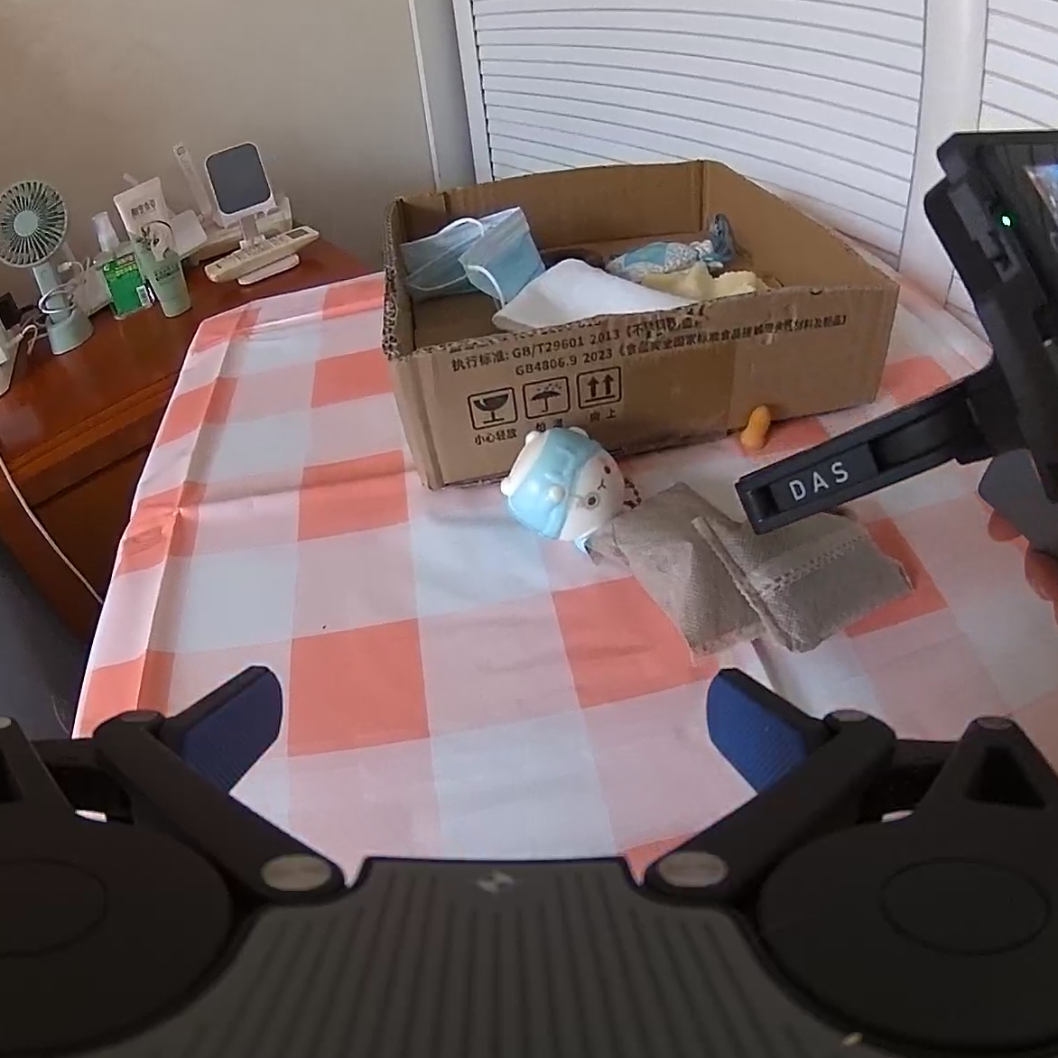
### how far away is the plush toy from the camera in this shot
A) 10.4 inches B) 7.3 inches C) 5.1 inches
A) 10.4 inches

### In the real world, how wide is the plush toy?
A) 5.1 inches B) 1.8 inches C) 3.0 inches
B) 1.8 inches

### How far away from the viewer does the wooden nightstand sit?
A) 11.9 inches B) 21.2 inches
B) 21.2 inches

